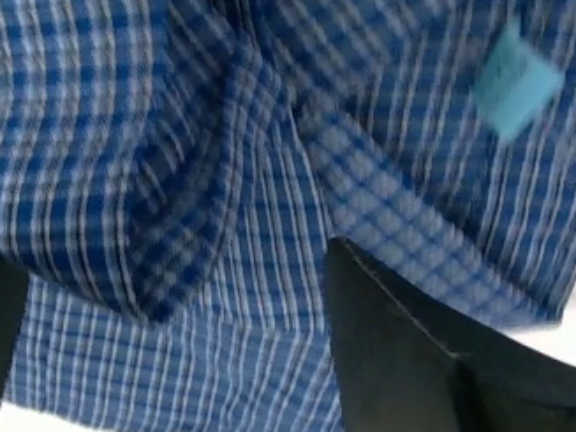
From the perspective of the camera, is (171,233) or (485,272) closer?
(171,233)

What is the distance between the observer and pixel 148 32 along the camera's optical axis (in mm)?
123

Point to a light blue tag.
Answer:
(515, 81)

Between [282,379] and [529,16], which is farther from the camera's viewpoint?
[282,379]

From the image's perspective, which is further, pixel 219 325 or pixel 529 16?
pixel 219 325

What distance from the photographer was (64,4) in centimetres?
12.1

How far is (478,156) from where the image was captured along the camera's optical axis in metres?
0.195

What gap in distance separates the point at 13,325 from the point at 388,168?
102 mm

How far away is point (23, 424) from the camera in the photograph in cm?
29.9

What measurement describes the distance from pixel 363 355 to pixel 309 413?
0.135m

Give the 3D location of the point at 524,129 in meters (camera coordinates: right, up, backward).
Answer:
(0.061, 0.023, -0.187)

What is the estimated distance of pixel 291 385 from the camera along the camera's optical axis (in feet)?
0.771

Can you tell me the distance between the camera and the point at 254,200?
191 millimetres

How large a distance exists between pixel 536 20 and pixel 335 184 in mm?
63

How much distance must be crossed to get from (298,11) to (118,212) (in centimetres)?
6.4

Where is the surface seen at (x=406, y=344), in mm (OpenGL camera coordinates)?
(15, -16, -93)

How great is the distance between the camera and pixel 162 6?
12.1 centimetres

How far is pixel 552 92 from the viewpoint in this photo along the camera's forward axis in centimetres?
17.0
